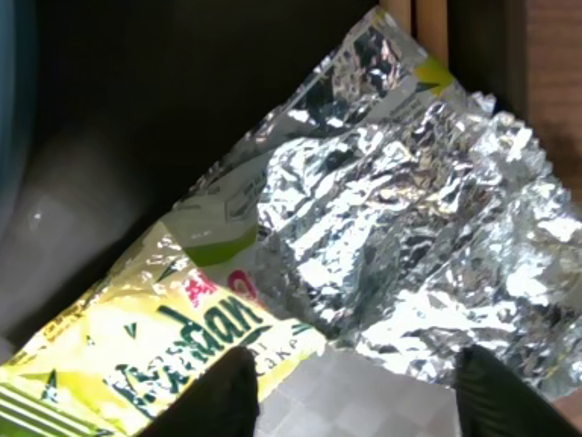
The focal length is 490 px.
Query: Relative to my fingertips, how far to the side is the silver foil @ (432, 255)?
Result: 1.8 cm to the right
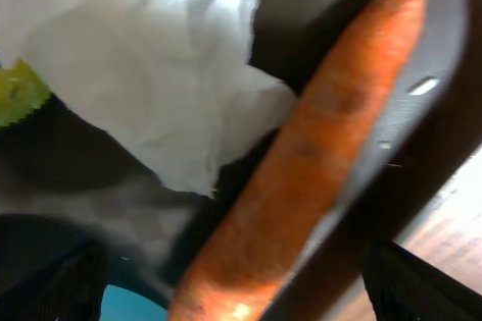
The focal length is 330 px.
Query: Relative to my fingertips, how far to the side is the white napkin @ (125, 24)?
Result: 2.8 cm to the left
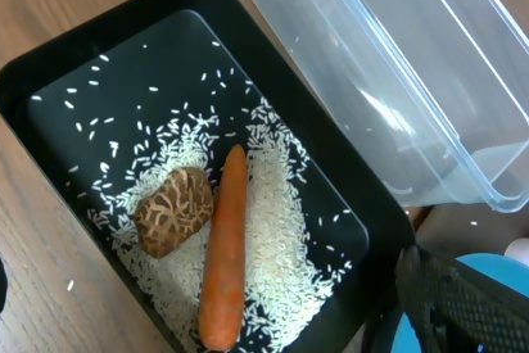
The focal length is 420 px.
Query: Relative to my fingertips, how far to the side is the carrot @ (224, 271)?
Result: 1.4 cm to the right
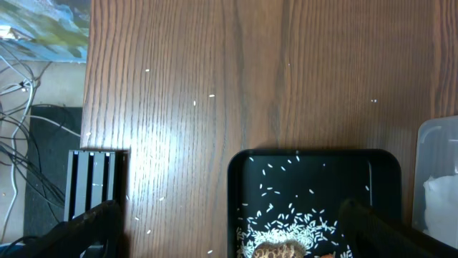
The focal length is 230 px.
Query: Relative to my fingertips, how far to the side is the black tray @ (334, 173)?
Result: 12.9 cm to the right
